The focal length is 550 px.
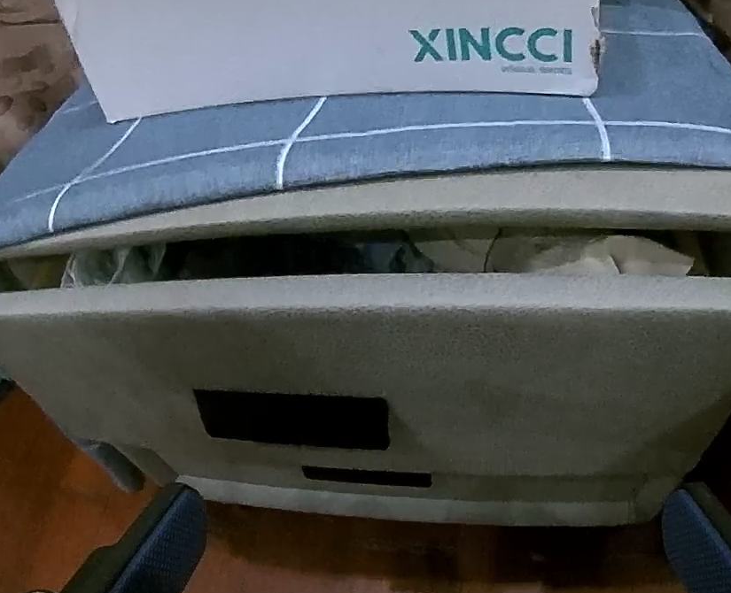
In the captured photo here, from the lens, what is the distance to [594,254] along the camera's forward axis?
0.660 ft

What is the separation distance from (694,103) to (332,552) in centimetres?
54.7

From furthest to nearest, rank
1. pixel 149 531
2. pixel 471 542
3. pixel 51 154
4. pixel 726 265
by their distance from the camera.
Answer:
1. pixel 471 542
2. pixel 51 154
3. pixel 726 265
4. pixel 149 531

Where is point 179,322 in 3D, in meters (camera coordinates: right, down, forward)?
(-0.080, 0.010, 0.225)

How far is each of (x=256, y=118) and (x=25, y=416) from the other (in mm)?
830

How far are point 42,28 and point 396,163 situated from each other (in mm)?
575

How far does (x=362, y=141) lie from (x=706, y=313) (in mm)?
145

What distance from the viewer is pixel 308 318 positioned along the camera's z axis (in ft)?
0.678

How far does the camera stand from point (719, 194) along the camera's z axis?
0.548 ft

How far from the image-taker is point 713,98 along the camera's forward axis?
199mm

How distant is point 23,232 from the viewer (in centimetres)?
24.7

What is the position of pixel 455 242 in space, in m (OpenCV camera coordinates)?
(0.041, -0.025, 0.250)

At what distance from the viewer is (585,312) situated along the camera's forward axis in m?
0.179

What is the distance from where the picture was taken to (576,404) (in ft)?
0.723

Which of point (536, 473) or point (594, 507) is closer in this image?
point (536, 473)

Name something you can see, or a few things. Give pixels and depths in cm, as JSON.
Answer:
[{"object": "part-open top drawer", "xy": [368, 348], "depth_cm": 21.3}]

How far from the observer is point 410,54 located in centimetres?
22.6
